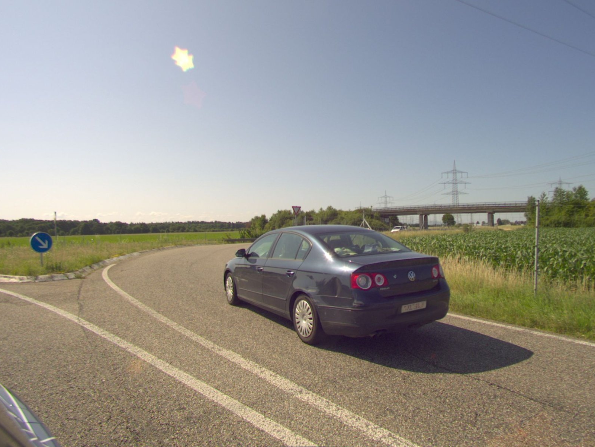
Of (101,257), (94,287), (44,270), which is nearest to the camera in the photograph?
(94,287)

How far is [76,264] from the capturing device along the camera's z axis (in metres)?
12.2

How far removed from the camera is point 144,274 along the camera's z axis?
38.3 ft

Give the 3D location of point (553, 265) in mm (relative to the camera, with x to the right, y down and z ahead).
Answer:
(7686, 1212, 10849)

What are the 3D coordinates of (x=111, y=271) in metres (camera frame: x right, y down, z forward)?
(-6.19, 1.56, 12.63)

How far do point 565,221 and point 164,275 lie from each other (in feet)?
292

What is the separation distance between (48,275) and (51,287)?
129 cm

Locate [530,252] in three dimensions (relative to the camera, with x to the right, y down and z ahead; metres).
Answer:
(8.17, 0.99, 12.66)

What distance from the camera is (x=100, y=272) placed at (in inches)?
493

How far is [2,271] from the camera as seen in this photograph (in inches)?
428

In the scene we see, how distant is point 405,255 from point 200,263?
12.8 metres

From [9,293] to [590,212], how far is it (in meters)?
97.0

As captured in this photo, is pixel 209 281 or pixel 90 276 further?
pixel 90 276

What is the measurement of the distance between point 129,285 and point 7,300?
8.07 feet

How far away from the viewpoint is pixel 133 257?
18.5 m

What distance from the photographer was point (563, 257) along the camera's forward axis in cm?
1129

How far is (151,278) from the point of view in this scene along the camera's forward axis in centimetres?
1061

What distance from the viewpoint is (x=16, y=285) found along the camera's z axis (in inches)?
380

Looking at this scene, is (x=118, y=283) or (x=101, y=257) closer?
(x=118, y=283)

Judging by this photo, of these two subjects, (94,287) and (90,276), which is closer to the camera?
(94,287)

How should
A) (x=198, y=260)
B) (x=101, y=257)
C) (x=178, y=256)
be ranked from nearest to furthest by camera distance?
1. (x=101, y=257)
2. (x=198, y=260)
3. (x=178, y=256)

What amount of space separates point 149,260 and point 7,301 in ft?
30.7

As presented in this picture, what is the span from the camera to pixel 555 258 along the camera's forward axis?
36.6ft
